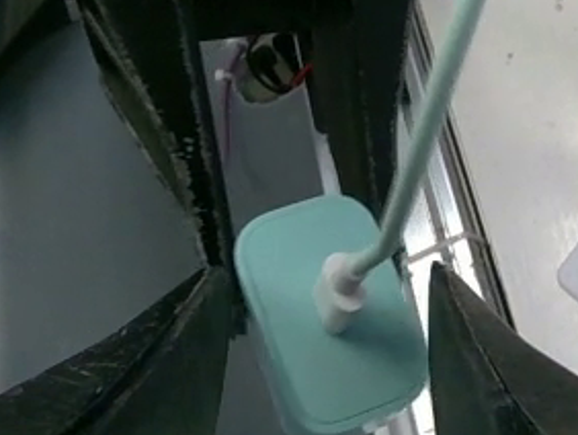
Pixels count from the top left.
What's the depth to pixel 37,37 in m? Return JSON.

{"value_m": 0.852}

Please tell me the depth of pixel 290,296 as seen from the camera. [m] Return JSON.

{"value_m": 0.144}

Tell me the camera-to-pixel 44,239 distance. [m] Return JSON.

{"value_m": 0.760}

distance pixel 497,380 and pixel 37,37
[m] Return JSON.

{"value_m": 0.839}

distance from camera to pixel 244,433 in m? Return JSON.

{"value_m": 0.532}

